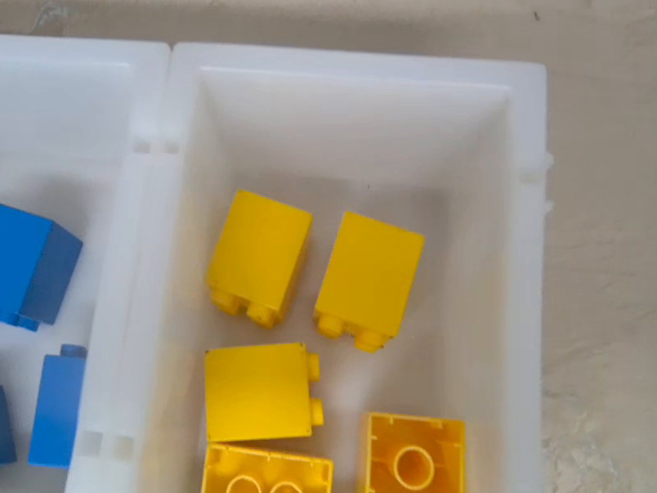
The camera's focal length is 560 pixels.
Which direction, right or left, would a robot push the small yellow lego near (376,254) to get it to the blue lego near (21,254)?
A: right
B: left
B
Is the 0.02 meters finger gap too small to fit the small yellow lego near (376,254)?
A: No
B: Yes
B
